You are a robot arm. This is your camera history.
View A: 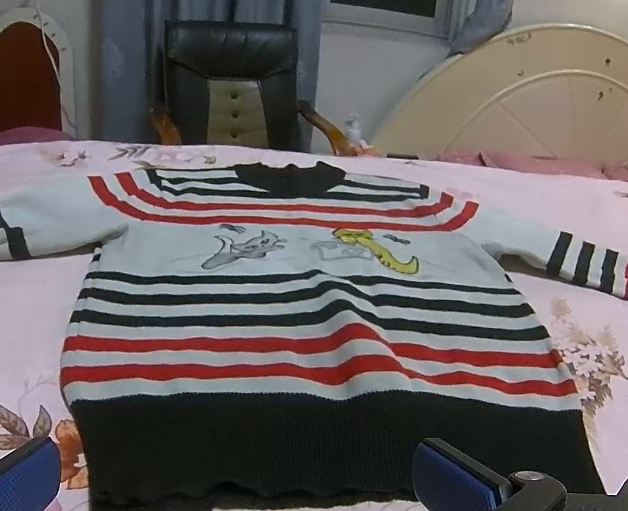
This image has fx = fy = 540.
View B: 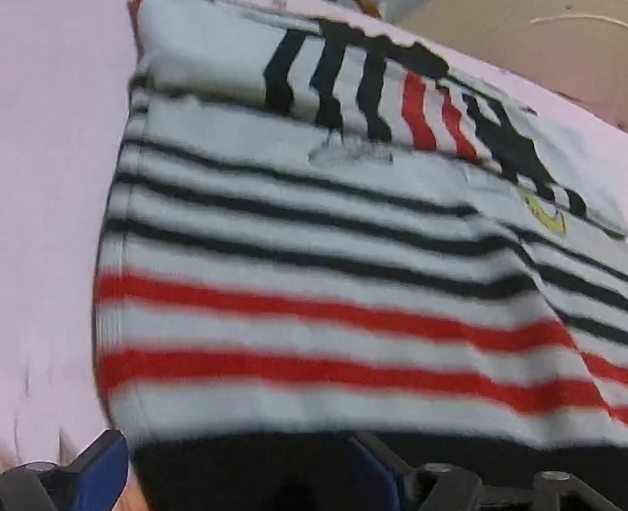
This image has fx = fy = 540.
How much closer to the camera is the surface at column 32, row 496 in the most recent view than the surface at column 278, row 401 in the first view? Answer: 29.9 cm
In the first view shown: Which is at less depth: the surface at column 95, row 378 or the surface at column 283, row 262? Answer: the surface at column 95, row 378
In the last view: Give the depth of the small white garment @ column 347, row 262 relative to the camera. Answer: about 25.5 cm
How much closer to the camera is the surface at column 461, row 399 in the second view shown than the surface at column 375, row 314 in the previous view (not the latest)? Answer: 27.1 cm
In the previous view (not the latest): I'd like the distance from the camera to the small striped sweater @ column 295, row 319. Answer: about 46.6 cm
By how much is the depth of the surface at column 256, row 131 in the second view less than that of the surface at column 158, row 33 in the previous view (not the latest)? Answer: 136.6 cm
